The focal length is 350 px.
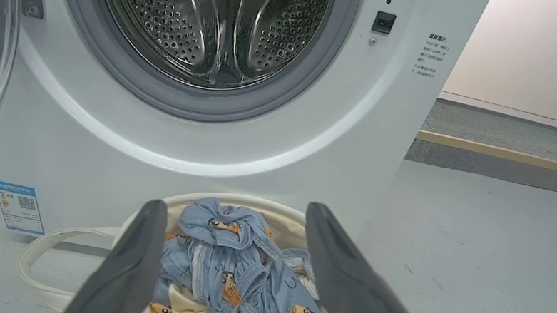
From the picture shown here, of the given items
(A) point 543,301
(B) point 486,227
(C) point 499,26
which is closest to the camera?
(A) point 543,301

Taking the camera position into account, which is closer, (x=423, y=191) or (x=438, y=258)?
(x=438, y=258)

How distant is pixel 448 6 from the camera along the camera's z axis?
40.0 cm

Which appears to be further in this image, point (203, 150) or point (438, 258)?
point (438, 258)

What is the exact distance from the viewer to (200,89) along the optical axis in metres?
0.481

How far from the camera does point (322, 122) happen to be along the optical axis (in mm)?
485

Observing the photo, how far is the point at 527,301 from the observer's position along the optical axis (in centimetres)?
81.1

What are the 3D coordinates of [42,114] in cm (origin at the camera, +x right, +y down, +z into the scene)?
(-31.5, -5.7, 44.2)

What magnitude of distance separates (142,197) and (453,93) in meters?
1.424

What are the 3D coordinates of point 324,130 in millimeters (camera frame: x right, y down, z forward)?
(61, -35, 489)

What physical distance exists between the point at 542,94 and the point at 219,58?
145.4 cm

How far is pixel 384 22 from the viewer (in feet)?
1.378

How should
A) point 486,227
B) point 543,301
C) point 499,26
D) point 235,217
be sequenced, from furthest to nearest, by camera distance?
point 499,26 → point 486,227 → point 543,301 → point 235,217

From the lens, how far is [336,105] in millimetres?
473

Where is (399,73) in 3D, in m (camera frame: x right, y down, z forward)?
(0.142, -0.098, 0.436)

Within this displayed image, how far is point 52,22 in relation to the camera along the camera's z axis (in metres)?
0.397

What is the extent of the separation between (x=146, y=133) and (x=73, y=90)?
0.109 m

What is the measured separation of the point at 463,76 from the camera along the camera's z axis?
1504 mm

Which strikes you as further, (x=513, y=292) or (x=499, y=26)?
(x=499, y=26)

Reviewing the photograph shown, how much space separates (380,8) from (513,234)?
917 millimetres

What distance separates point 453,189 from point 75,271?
3.619 ft

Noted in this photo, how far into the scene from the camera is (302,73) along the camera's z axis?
44.7cm

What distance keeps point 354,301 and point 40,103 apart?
0.497m
